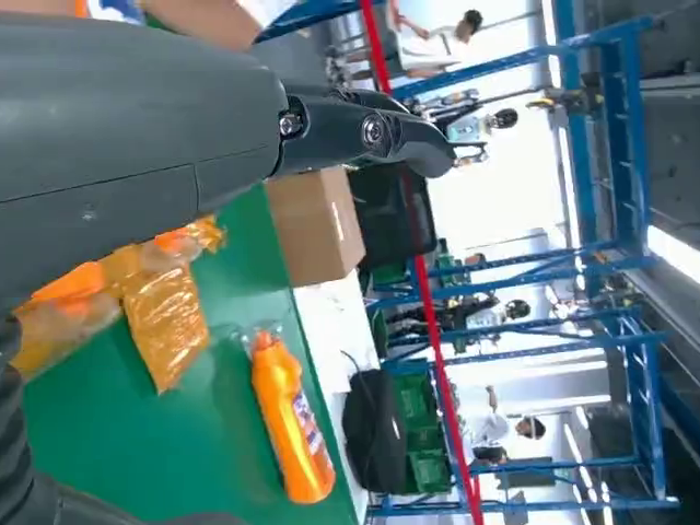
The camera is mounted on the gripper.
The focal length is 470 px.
Which is nearer to us in this shot, pixel (279, 211) or pixel (49, 339)? Reply in plain English. Should be pixel (49, 339).
Which is nearer to us in this shot, pixel (303, 209) or pixel (370, 417)? Reply in plain English. Should be pixel (303, 209).
Which is nearer to us in this shot, pixel (461, 133) or pixel (308, 276)? Reply in plain English. Should be pixel (308, 276).
Estimate the real-world distance between pixel (49, 339) and pixel (311, 277). Reply in plain English. Straight line: 52.1 cm.
